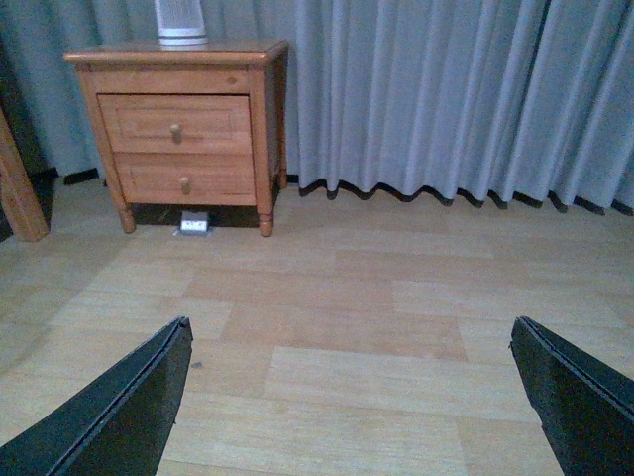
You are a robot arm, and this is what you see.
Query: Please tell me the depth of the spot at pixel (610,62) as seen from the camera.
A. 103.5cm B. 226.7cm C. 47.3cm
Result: A.
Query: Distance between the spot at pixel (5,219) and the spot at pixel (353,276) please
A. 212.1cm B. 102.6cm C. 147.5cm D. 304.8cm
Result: B.
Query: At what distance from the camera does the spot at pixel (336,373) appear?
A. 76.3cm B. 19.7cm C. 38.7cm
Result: A.
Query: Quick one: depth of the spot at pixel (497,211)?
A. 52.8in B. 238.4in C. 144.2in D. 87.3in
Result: A.
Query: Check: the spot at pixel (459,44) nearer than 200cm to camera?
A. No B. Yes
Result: B.
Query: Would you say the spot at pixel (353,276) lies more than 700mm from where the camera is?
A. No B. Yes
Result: B.
